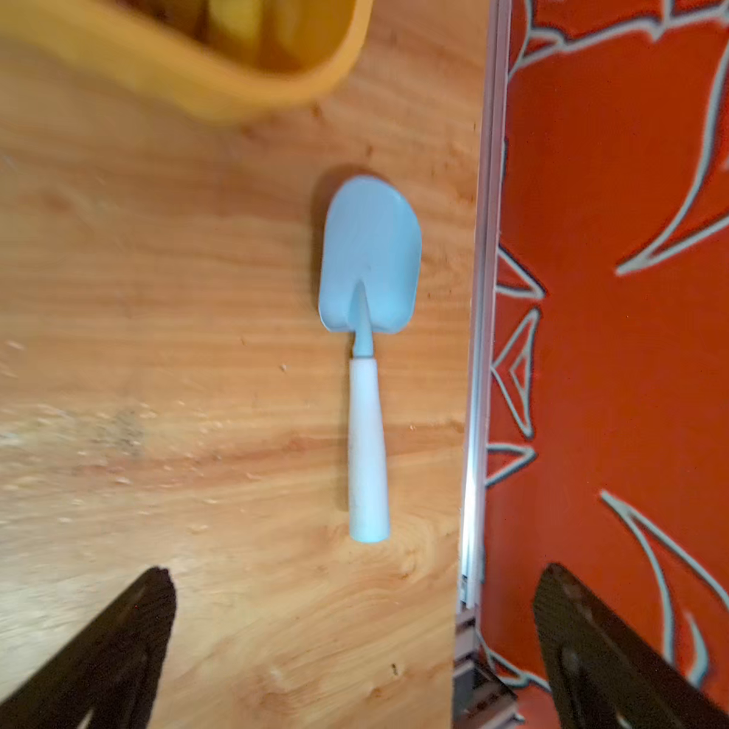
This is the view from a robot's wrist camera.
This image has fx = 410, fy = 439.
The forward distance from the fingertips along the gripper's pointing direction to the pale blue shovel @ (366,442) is 5.4 inches.
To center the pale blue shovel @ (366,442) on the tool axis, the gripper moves 0.2 inches to the right and 2.6 inches down.
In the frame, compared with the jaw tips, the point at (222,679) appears lower.
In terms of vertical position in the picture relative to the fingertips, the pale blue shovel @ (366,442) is further up.
